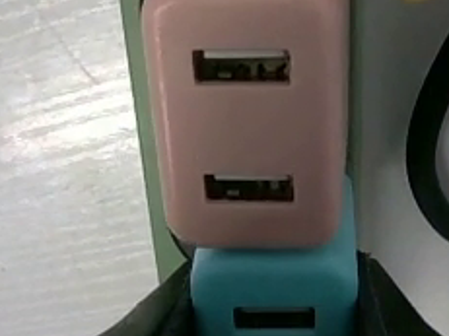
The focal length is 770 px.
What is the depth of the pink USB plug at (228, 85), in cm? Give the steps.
Actual span ~ 2.6 cm
Edges: (150, 85), (346, 85)
Apparent span = 346 - 150 = 196 px
Distance from the camera = focal length * actual span / apparent span = 770 * 2.6 / 196 = 10.2 cm
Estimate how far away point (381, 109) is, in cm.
17.8
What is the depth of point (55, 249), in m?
0.206
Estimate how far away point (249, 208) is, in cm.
11.1
